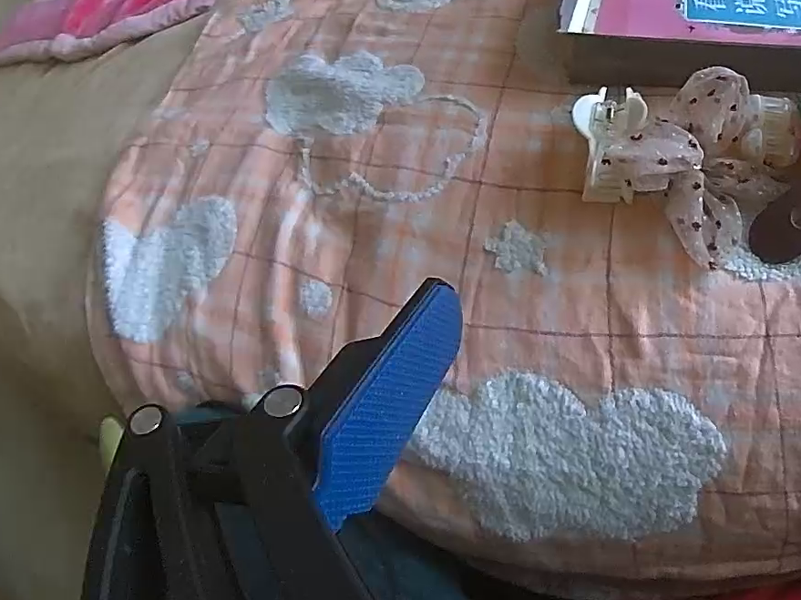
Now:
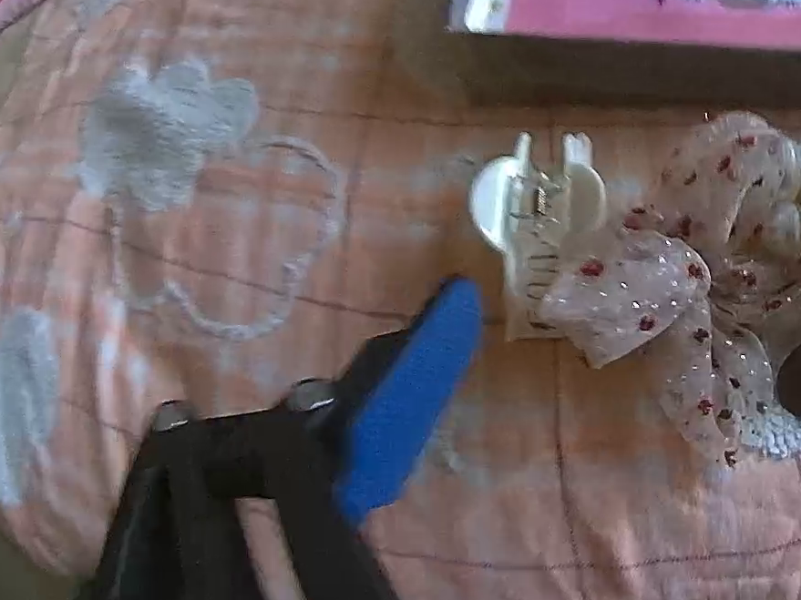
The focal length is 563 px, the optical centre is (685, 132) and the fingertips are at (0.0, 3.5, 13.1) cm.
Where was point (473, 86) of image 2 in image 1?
[571, 71]
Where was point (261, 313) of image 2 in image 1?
[425, 186]
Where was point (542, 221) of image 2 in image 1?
[611, 124]
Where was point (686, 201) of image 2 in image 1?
[690, 114]
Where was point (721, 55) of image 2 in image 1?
[726, 52]
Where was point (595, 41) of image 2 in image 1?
[645, 39]
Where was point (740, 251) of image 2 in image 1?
[725, 153]
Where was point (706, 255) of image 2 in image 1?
[701, 141]
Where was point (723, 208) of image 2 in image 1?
[712, 119]
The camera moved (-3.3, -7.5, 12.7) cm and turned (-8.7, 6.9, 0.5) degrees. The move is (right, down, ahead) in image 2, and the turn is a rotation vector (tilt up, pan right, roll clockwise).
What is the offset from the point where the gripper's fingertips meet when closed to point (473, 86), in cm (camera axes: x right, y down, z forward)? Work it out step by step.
Same point in image 1: (571, 71)
Lens distortion: small
Corrected for the turn = (571, 71) rotated by (8.7, -6.9, -0.5) degrees = (493, -20)
Disparity in y = -20 - 86 = -106 px
Pixels from centre = -20 - 132 = -152 px
Depth = (focal length * move down - pixels from centre * move ahead) / disparity = (563 * (-7.5) - (-152) * 12.7) / (-106) = (-4222.5 - (-1930.4)) / (-106) = -2292.1 / (-106) = 21.6 cm
Right of the camera ~ -8.6 cm
Down from the camera ~ -1.9 cm
Offset = (right, down, depth) - fingertips = (-8.6, -1.9, 21.6) - (0.0, 3.5, 13.1) = (-8.6, -5.4, 8.5) cm
Between the fingers? no
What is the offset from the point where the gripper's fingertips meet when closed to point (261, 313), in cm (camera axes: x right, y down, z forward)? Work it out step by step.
Same point in image 1: (425, 186)
Lens distortion: too large to triangulate
Depth by eye ~ 15.0 cm
Right of the camera ~ -15.1 cm
Down from the camera ~ 6.4 cm
Offset = (right, down, depth) - fingertips = (-15.1, 6.4, 15.0) - (0.0, 3.5, 13.1) = (-15.1, 2.9, 1.9) cm
Between the fingers? no
